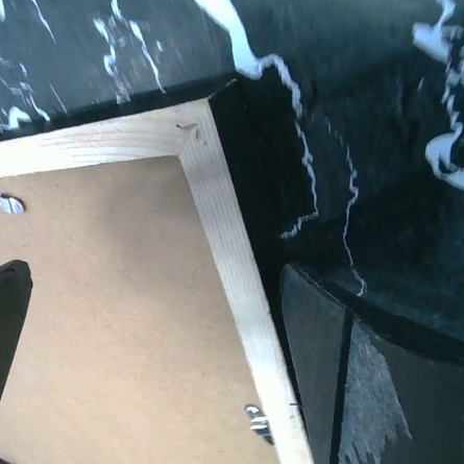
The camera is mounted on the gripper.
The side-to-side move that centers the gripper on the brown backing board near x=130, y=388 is 0.017 m to the left.
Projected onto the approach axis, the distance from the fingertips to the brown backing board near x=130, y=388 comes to 0.005 m.
